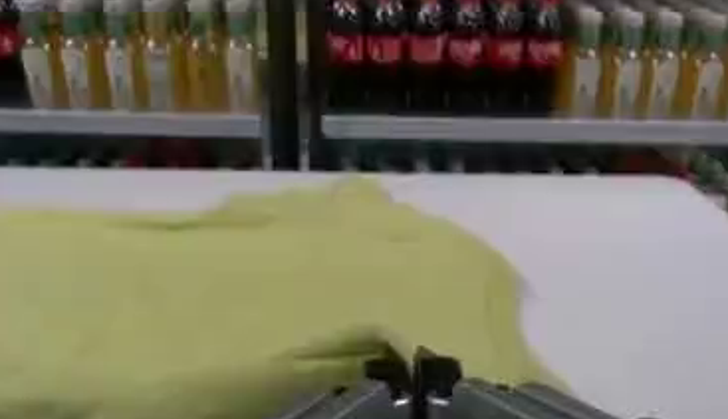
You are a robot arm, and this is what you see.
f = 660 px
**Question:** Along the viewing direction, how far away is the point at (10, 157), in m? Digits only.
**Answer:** 1.42

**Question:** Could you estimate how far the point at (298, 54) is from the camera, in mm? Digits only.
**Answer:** 1082

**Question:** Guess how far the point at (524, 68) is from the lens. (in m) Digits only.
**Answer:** 1.18

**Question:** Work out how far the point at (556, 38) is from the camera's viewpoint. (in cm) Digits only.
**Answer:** 116

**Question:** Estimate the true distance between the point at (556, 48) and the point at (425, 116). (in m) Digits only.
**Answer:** 0.26

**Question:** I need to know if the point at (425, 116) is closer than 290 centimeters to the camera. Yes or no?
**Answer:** Yes.

